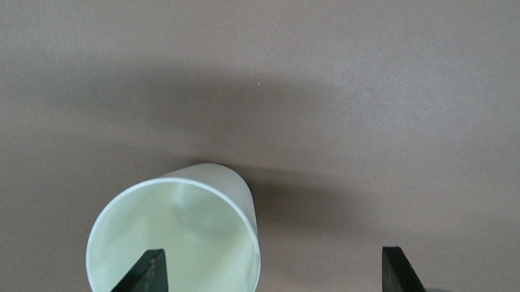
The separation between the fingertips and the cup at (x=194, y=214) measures 10 cm.
